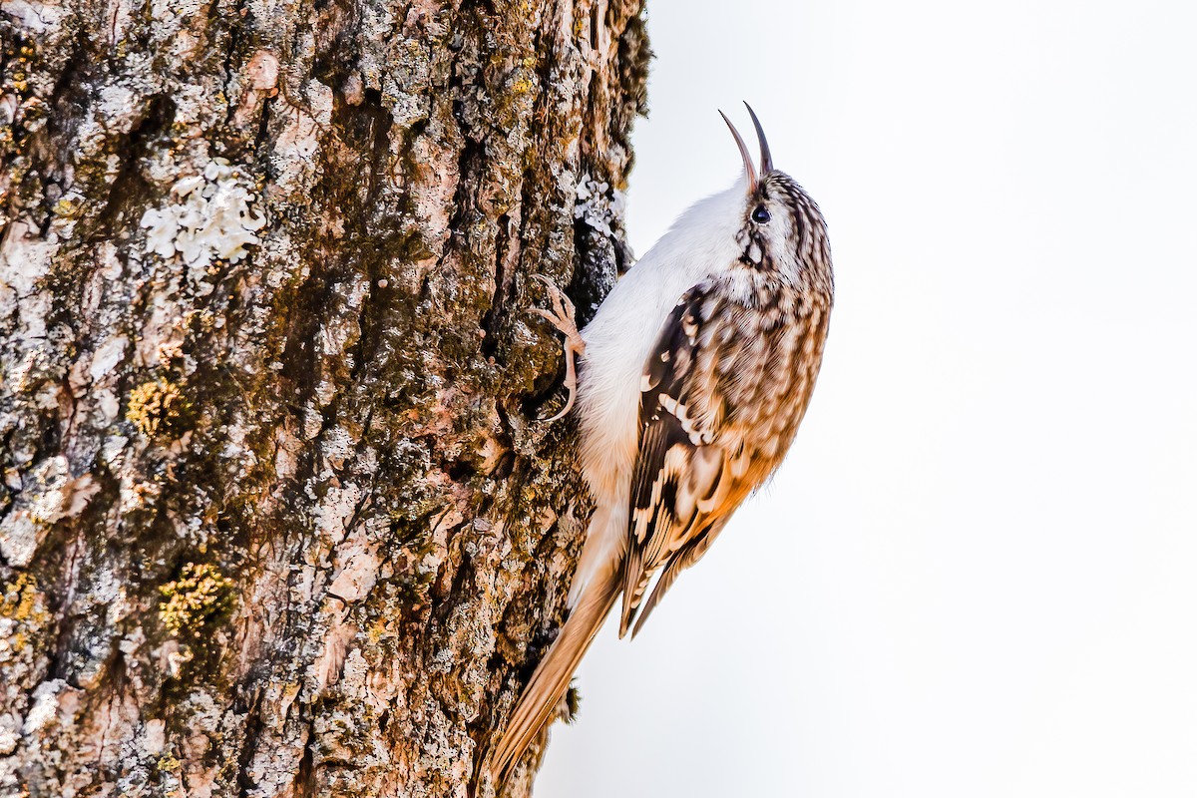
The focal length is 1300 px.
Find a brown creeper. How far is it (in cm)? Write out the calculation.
Location: (684, 404)
Edges: (503, 778), (785, 175)
Size in the image = √((785 − 503)² + (778 − 175)²) = 666 px
Actual size ≈ 11.3 cm
Distance = focal length × actual size / size in the image = 1300 × 11.3 / 666 = 22.1 cm
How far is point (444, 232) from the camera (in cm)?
17.5
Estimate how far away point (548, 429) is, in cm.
19.1
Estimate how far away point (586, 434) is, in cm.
20.5
